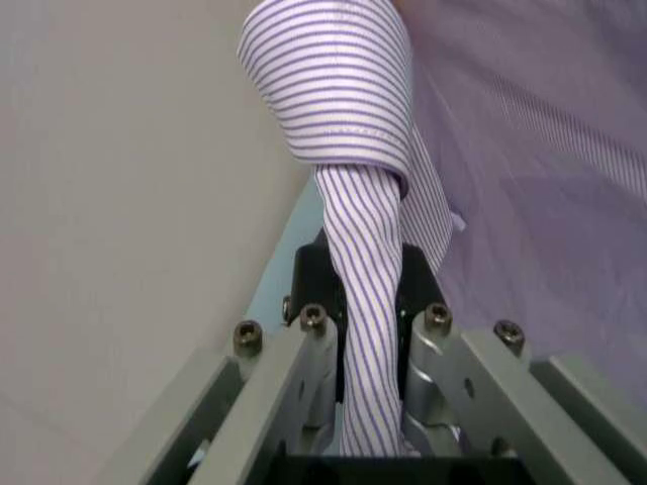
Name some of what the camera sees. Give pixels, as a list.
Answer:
- striped shirt (344, 81)

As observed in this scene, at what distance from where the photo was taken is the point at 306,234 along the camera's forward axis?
2.249 feet

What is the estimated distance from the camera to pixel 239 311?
2.097 feet
